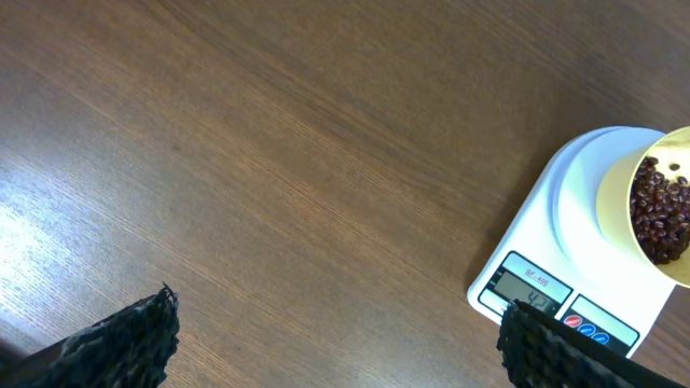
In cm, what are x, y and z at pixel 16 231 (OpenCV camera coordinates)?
(-28.7, 3.2, 30.2)

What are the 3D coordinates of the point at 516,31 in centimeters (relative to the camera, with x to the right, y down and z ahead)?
(16.8, -16.0, 34.0)

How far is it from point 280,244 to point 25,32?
0.970 feet

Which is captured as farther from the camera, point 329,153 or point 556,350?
point 329,153

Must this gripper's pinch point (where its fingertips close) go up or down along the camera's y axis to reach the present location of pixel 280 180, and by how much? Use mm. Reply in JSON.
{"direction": "up", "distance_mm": 47}

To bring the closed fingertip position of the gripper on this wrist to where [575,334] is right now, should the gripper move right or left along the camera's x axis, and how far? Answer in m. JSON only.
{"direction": "right", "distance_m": 0.050}

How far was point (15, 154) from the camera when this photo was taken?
305 millimetres

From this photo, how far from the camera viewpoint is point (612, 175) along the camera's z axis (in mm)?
278

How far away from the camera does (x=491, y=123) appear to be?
13.13 inches

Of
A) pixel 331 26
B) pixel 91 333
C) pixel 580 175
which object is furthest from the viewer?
pixel 331 26

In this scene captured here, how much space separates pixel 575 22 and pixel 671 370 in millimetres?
350

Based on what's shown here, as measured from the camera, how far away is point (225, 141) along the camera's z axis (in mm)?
317

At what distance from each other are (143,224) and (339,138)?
191 millimetres

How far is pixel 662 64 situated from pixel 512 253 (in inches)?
9.99

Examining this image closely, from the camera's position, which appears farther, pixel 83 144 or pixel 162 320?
pixel 83 144

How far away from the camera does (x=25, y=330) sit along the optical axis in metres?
0.299

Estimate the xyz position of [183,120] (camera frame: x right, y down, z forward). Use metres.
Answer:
(-0.147, -0.068, 0.315)

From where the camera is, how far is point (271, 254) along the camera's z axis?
0.315 metres

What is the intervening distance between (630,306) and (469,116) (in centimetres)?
22.3

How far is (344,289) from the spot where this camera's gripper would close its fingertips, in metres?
0.228

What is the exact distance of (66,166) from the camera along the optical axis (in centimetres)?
30.7

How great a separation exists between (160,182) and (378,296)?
22.2 centimetres

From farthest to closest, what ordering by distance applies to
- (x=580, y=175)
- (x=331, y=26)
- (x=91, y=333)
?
(x=331, y=26) > (x=580, y=175) > (x=91, y=333)

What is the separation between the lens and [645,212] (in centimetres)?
29.0

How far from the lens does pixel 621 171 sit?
267 millimetres

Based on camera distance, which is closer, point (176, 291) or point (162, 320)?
point (162, 320)

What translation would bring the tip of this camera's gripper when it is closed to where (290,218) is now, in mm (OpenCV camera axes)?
(-49, -13, 222)
